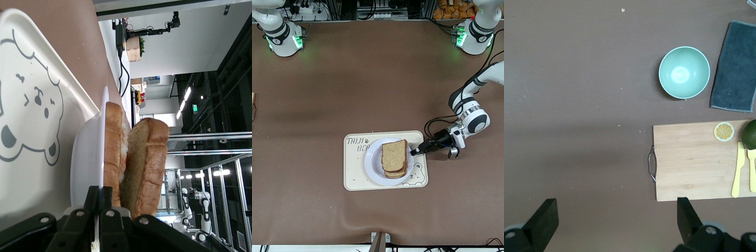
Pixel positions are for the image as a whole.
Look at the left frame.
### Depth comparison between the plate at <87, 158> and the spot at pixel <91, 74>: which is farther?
the spot at pixel <91, 74>

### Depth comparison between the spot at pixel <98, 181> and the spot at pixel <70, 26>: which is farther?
the spot at pixel <70, 26>

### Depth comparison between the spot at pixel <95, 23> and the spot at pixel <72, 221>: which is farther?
the spot at pixel <95, 23>

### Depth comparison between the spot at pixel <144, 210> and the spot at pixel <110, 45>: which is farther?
the spot at pixel <110, 45>

